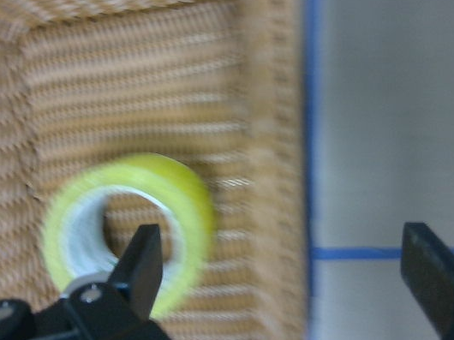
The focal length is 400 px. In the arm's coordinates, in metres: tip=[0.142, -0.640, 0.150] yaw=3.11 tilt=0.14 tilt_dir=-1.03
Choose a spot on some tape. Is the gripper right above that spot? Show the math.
Tape: at (76, 251)
Going straight down, the gripper lands at: (285, 185)
Gap right in the image ≈ -0.146 m
Gap up in the image ≈ -0.051 m
Image right, in the arm's axes = (cos(yaw), sin(yaw)) = (cos(3.11), sin(3.11)) = (-1.000, 0.032)
Image up, in the arm's axes = (-sin(yaw), cos(yaw)) = (-0.032, -1.000)
Move = gap right × image right + gap up × image up = -0.146 × (-1.000, 0.032) + (-0.051) × (-0.032, -1.000) = (0.148, 0.046) m
New position = tip + move = (0.142, -0.640) + (0.148, 0.046) = (0.290, -0.594) m
Distance to move = √(0.148² + 0.046²) = 0.155 m
Lined up (within 0.02 m)? 0.155 ≥ 0.02, so no
